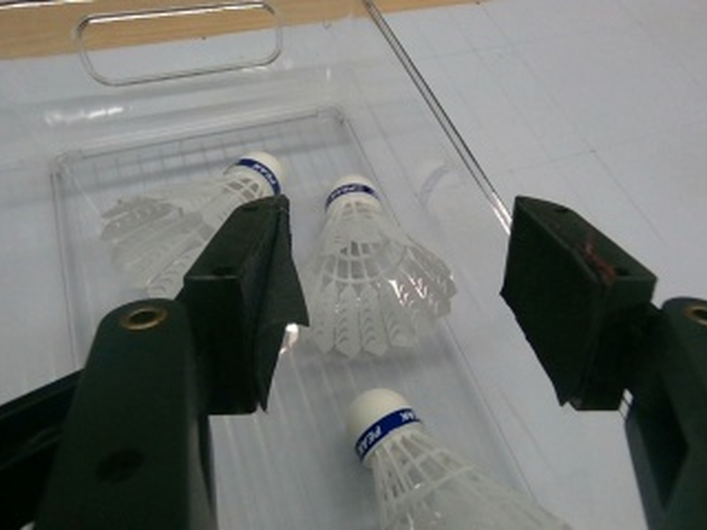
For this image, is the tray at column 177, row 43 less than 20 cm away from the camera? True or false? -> False
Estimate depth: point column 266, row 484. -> Around 17.8 cm.
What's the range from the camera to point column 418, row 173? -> Point column 418, row 173 sits about 26.0 cm away.
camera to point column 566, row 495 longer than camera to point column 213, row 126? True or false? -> False
